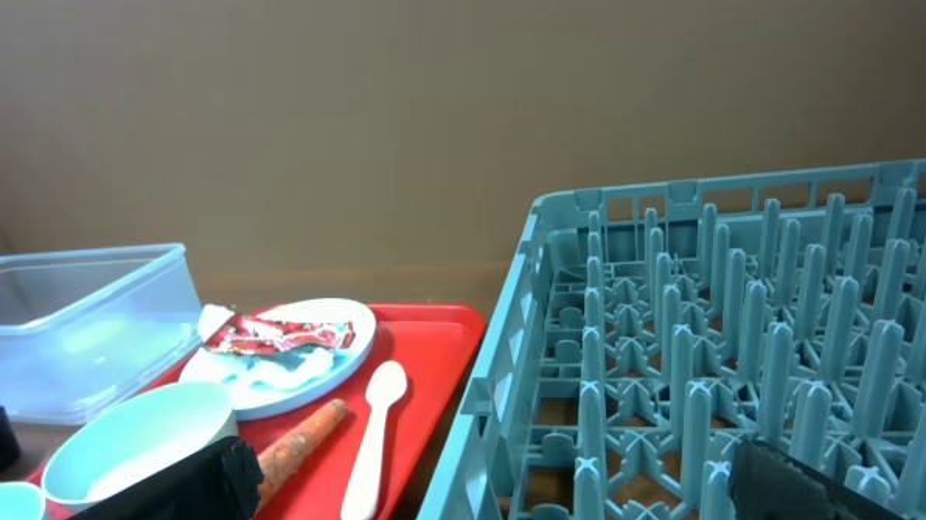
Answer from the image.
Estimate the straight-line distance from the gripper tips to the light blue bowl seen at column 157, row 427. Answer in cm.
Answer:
41 centimeters.
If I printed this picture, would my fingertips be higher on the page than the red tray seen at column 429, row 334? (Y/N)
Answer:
N.
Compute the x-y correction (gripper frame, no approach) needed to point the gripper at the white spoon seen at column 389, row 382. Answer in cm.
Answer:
Left: 9 centimeters / down: 19 centimeters.
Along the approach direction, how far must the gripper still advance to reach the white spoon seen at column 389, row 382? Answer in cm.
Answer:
28 centimeters.
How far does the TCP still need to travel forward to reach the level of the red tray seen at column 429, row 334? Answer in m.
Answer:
0.36 meters.
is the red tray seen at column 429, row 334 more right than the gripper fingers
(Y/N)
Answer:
N.
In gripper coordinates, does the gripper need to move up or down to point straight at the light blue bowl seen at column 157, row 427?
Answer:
Down.
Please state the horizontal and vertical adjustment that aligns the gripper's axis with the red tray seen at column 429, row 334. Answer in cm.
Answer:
Left: 7 centimeters / down: 19 centimeters.
